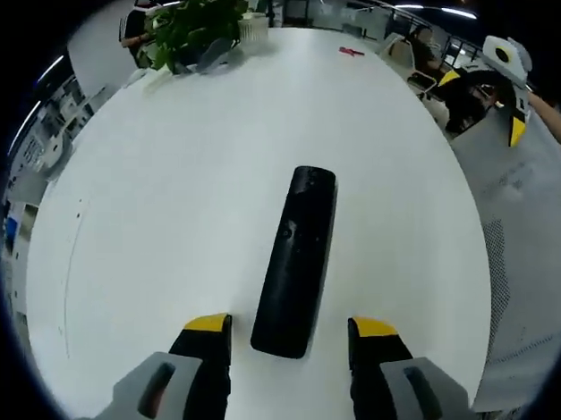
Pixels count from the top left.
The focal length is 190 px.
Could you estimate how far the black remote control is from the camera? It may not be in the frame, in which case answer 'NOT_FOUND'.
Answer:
About 5.3 inches from the camera.
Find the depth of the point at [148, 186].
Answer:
Estimated at 7.0 inches.
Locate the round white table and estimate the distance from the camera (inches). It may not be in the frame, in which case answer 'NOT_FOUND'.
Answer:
[174, 217], 6.3 inches
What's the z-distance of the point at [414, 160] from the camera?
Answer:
I'd estimate 7.6 inches.
